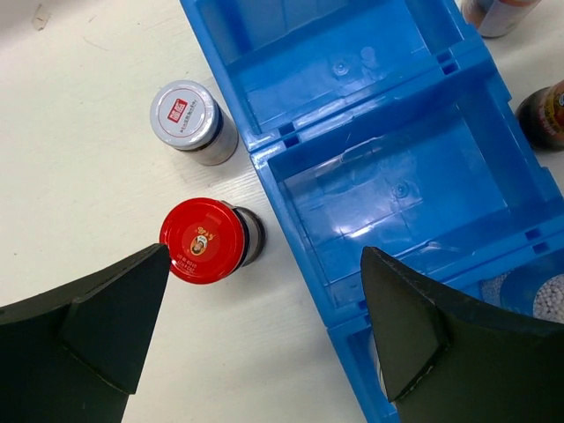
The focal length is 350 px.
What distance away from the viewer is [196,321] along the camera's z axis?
1.303ft

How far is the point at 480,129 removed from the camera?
34.9cm

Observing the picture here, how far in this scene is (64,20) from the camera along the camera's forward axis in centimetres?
43.0

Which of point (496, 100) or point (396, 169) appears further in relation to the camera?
point (396, 169)

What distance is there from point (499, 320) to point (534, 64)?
41.5 cm

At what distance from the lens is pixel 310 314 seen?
0.38m

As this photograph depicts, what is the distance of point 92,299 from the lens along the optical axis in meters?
0.09

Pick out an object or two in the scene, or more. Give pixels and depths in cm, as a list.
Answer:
- grey-lidded bottle (185, 116): 30.8 cm

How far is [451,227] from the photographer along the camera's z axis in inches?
14.39

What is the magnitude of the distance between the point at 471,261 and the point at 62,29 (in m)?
0.52

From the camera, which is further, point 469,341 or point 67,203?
point 67,203

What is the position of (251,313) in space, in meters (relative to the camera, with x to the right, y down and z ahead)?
(-0.027, 0.111, 0.390)

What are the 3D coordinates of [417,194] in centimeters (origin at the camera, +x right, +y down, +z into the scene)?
(15.3, -2.2, 37.2)

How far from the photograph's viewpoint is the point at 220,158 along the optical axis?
37.9cm

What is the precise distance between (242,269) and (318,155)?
15.2cm

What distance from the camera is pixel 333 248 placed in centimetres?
37.9

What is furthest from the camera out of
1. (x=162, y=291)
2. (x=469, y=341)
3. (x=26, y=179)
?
(x=26, y=179)

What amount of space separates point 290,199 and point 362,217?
0.08 meters
